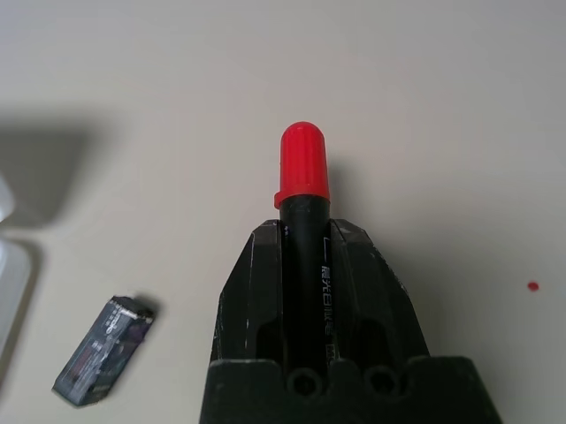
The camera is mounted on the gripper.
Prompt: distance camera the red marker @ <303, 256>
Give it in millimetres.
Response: 108 millimetres

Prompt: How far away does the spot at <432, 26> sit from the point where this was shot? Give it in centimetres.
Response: 20.5 centimetres

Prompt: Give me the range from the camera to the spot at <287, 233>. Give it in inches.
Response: 4.5 inches

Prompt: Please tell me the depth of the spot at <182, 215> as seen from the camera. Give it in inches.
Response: 6.8 inches

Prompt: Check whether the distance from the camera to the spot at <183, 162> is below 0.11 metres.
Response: no

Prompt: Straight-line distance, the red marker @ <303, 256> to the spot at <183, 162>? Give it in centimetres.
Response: 10.3 centimetres

